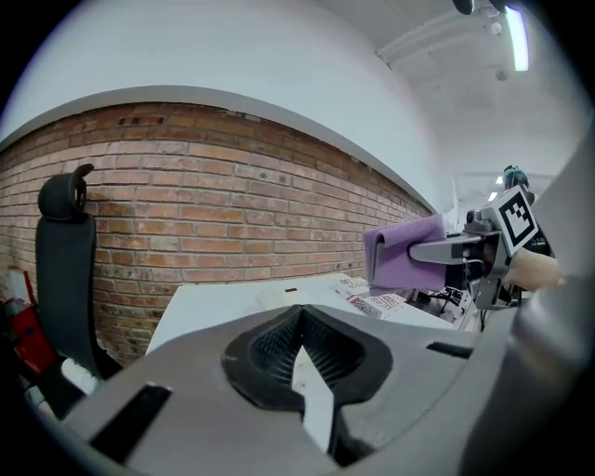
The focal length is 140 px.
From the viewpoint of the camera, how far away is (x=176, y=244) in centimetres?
41.5

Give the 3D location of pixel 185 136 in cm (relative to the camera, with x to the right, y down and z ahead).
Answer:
(-42.1, -37.5, 36.9)

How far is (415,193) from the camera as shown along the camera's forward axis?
43.46 inches

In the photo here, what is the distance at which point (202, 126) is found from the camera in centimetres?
39.1

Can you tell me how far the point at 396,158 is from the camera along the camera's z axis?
78.1cm

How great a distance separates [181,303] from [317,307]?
464mm

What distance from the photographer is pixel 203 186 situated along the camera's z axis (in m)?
0.437

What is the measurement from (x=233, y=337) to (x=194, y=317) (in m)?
0.377

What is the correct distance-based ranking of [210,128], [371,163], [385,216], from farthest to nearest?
[385,216], [371,163], [210,128]

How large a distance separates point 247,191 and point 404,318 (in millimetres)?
735

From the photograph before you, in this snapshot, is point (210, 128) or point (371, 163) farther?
point (371, 163)

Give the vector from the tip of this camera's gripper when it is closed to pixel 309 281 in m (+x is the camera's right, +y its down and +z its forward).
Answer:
(0.041, 0.159, 0.543)

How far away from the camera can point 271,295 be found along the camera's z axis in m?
0.334

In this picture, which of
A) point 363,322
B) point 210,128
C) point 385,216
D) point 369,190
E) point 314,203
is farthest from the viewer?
point 385,216

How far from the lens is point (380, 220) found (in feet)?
3.220

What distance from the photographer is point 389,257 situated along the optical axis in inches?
7.50

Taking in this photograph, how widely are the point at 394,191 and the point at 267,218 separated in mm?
1123

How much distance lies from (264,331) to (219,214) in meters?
0.515

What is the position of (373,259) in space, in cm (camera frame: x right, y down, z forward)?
(11.8, 3.7, 20.7)

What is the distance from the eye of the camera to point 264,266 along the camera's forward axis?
59.0 centimetres

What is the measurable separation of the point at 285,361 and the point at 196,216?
1.757 ft

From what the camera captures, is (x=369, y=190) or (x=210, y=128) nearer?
(x=210, y=128)

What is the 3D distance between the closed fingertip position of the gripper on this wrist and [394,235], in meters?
0.144

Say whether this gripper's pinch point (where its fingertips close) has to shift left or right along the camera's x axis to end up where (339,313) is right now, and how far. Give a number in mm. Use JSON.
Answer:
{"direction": "right", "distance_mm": 21}

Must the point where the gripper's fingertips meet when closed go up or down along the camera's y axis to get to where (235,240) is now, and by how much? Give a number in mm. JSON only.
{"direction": "up", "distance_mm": 40}

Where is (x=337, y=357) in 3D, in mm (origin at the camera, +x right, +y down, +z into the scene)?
(22, 71, 66)

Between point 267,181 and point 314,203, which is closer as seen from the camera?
point 267,181
